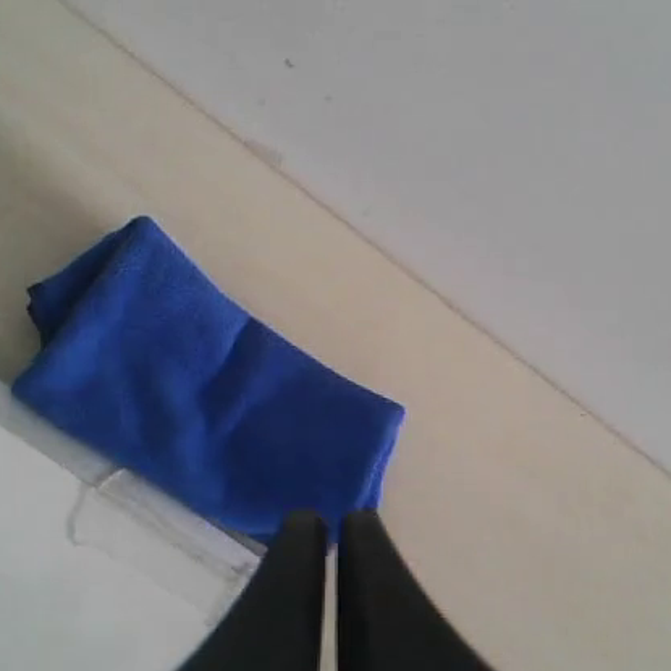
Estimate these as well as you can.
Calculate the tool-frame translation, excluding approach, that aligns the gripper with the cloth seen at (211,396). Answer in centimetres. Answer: left: 5.1, down: 5.6
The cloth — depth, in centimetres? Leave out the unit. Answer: 32.0
